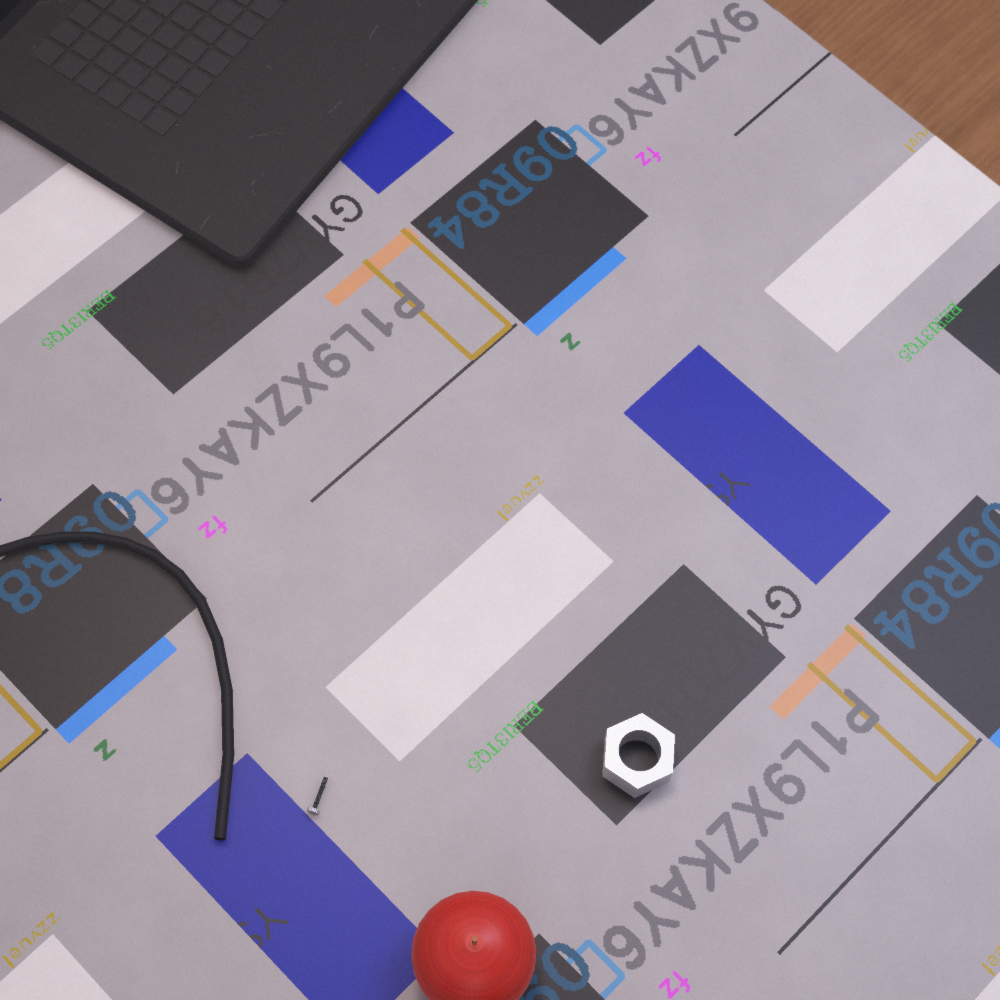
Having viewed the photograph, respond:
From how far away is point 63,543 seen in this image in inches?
46.32

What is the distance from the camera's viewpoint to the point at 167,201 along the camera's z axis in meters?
1.26

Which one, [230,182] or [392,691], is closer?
[392,691]

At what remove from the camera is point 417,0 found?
133.0 cm

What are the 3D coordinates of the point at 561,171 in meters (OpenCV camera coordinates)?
(0.040, -0.216, 1.292)

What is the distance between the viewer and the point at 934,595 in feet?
3.86

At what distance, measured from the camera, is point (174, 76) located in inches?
51.14

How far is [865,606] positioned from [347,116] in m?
0.46

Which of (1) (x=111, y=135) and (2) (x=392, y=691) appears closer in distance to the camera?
(2) (x=392, y=691)

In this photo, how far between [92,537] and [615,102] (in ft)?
1.49

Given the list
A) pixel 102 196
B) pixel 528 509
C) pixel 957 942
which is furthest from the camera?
pixel 102 196

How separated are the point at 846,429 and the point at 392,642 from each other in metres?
0.31

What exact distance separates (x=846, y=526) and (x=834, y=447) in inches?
2.10

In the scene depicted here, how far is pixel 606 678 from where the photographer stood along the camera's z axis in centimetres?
115.0

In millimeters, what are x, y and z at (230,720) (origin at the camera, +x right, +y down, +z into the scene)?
(-155, 127, 1128)

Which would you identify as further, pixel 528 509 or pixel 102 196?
pixel 102 196

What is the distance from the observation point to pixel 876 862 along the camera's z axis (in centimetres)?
111.0

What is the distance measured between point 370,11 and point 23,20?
0.762 feet

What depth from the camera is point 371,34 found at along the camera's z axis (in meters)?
1.32

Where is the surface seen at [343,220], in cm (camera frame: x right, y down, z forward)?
(-10.1, -18.1, 127.2)

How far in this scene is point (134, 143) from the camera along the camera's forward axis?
1278mm

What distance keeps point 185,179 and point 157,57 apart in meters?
0.10

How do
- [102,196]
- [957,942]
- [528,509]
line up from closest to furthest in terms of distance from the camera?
[957,942]
[528,509]
[102,196]
